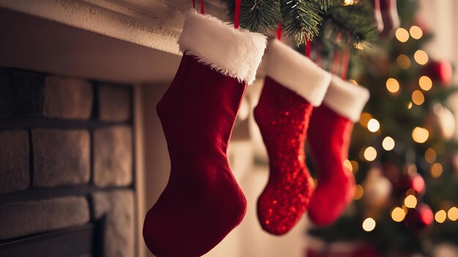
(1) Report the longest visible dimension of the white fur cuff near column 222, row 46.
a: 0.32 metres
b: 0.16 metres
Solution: b
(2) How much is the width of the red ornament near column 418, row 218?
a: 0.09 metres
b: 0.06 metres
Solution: a
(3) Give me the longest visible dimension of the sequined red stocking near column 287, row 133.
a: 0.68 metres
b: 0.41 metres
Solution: b
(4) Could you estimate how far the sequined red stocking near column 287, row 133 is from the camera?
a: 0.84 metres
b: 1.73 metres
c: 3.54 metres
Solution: b
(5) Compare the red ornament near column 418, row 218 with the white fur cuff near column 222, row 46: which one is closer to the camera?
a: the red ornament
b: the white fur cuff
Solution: b
